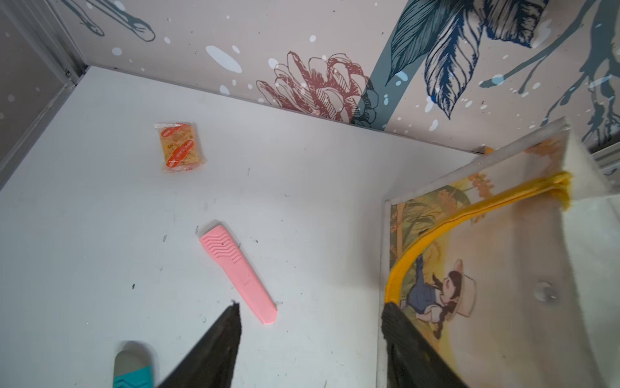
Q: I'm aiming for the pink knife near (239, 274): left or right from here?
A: My answer: left.
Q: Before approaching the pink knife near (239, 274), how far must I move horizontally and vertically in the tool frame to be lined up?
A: Go 92 millimeters to the left and 137 millimeters down.
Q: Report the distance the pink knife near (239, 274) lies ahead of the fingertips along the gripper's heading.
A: Around 149 millimeters to go.
